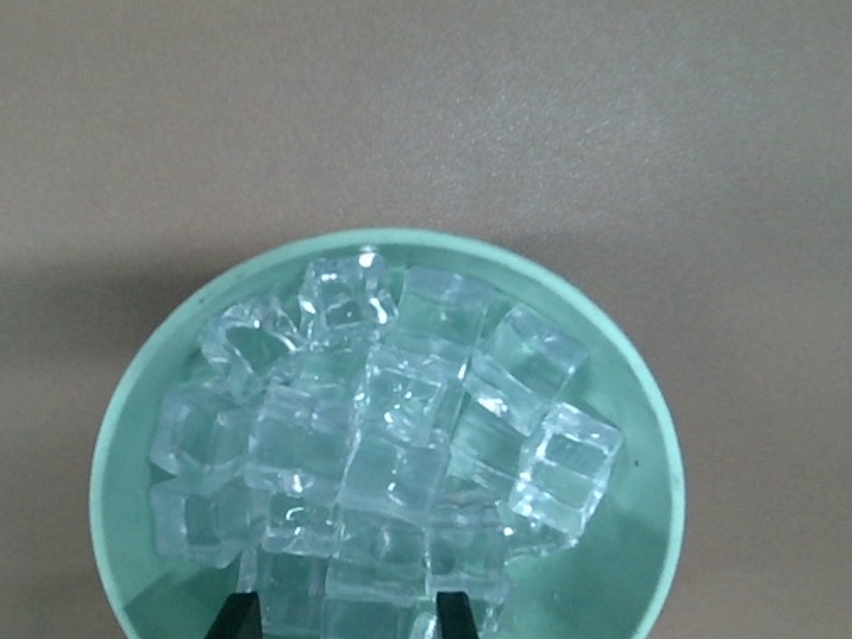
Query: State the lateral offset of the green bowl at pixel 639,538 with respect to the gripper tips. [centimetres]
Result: 7.0 cm to the right
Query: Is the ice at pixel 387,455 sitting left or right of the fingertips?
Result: right
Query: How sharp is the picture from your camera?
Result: The picture is a little soft and grainy, but the main objects are still easy to make out.
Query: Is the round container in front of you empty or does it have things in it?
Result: It has things in it.
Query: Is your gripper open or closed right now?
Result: Your gripper is open, with a gap between its two fingers.
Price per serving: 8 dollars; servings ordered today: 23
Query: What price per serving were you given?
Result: The price per serving is 8 dollars.
